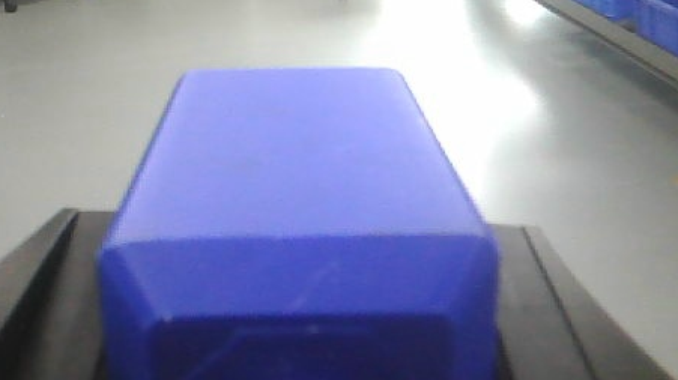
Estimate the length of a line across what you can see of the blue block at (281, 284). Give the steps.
Actual size ≈ 4.1 cm
Edges: (101, 284), (496, 284)
Apparent size = 496 − 101 = 395 px
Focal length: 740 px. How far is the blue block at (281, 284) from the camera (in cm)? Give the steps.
Depth = focal length × actual size / apparent size = 740 × 4.1 / 395 = 7.7 cm
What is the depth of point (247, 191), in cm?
8.6
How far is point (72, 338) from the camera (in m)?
0.085
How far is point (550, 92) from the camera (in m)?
2.515
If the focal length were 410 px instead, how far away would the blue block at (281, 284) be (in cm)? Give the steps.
Depth = focal length × actual size / apparent size = 410 × 4.1 / 395 = 4.3 cm
